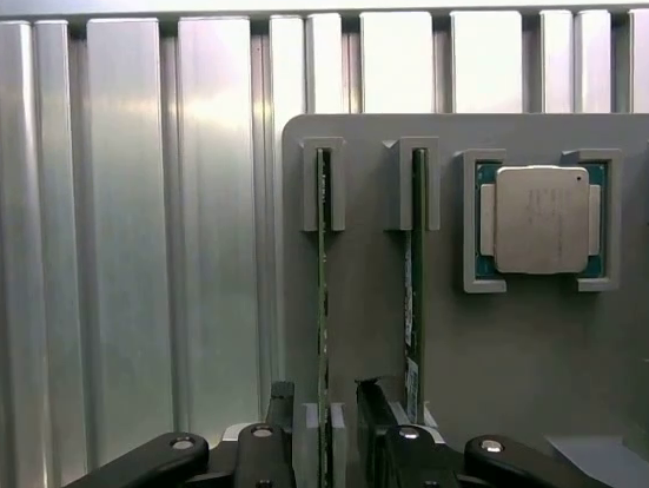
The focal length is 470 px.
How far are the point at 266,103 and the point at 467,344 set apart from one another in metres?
0.137

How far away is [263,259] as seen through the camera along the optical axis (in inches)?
8.05

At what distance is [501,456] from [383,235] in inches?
4.50

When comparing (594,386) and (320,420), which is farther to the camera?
(594,386)

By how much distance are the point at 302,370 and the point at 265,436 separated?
0.322 ft

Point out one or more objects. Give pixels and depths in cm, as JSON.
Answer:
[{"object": "ram", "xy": [323, 316], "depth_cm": 18.3}, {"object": "slatted metal table", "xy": [132, 257], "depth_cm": 20.1}, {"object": "square silver processor chip", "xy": [540, 219], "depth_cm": 18.8}, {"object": "grey holder", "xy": [484, 284], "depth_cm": 19.0}]

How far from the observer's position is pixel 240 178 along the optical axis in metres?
0.203

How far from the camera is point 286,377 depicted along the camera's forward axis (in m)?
0.202

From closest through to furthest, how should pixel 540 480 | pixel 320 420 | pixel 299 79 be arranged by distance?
pixel 540 480, pixel 320 420, pixel 299 79

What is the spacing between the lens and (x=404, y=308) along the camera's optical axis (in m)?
0.199

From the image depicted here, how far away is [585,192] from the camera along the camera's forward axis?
189mm

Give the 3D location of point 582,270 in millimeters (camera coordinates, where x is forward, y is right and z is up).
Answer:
(190, 104, -11)

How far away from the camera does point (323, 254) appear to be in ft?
0.585

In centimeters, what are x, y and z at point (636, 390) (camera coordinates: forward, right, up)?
(20.7, 13.8, -6.5)

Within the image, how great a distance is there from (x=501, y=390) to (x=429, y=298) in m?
0.052

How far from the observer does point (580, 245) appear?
18.9cm

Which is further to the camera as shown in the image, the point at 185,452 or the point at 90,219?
the point at 90,219

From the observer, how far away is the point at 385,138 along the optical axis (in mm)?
199
